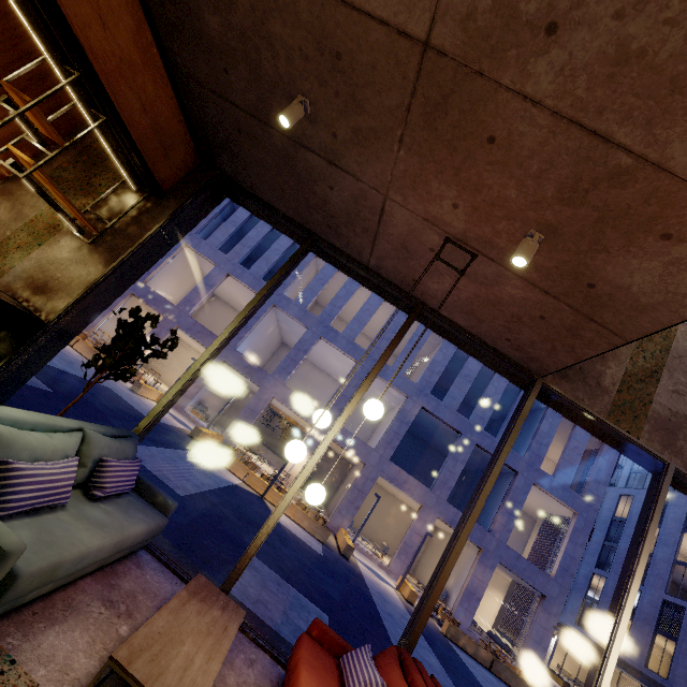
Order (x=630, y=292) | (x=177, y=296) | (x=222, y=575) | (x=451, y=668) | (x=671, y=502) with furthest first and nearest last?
(x=671, y=502) → (x=177, y=296) → (x=451, y=668) → (x=222, y=575) → (x=630, y=292)

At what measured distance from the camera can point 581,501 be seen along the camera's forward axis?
68.1ft

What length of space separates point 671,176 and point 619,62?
2.69 ft

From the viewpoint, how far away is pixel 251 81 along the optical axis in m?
3.76

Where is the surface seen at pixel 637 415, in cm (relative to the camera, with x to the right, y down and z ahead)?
(414, 102, 484)

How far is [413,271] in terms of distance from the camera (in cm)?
472

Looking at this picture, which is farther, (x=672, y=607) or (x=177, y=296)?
(x=672, y=607)

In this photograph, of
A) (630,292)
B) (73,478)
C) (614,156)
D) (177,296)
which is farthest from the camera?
(177,296)

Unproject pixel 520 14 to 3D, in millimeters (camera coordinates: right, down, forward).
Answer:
(1078, -2009, 2098)

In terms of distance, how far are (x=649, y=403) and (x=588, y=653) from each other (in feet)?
171

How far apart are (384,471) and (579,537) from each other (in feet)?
39.1

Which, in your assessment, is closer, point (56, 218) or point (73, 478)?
point (73, 478)

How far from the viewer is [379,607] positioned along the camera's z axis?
10727mm

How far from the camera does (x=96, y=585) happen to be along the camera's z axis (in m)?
2.87

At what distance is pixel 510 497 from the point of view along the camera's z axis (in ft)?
67.3

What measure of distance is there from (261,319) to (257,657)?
21.0 m

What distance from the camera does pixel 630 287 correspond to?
3055mm

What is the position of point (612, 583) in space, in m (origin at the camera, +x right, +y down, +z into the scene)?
(26.96, 24.05, 34.44)

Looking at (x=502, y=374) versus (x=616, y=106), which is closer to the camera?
(x=616, y=106)

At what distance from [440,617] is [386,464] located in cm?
753

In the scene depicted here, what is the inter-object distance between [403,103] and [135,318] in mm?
3635

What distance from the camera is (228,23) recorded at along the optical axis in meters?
3.36

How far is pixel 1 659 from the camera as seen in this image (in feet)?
6.24
